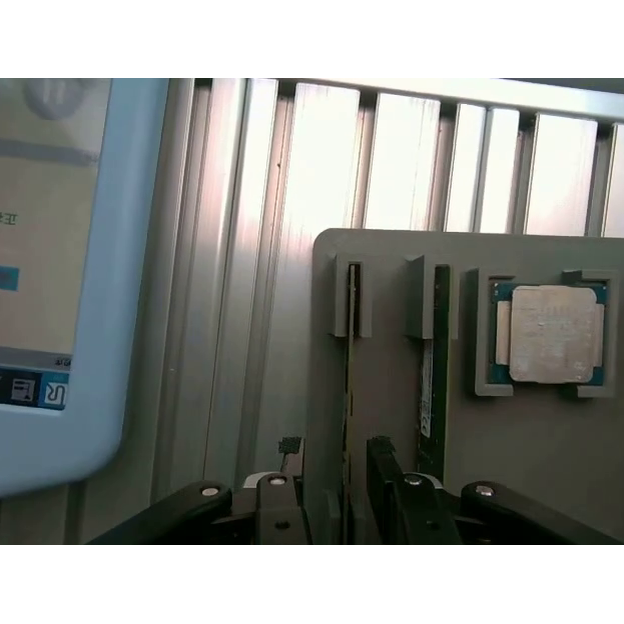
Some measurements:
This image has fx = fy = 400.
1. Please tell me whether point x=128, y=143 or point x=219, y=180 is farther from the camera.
point x=219, y=180
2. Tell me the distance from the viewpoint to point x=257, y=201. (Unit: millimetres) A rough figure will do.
191 millimetres
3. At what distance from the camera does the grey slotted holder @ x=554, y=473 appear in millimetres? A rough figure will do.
187 millimetres
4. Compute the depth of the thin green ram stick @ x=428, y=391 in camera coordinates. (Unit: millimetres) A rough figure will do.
172 millimetres
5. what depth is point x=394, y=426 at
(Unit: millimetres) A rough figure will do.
185 millimetres
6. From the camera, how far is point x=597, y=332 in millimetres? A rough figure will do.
175 millimetres
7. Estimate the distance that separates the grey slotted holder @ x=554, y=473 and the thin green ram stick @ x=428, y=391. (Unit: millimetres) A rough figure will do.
81 millimetres
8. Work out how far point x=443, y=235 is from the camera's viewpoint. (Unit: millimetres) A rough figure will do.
187 millimetres
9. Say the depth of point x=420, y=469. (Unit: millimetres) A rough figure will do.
179 millimetres
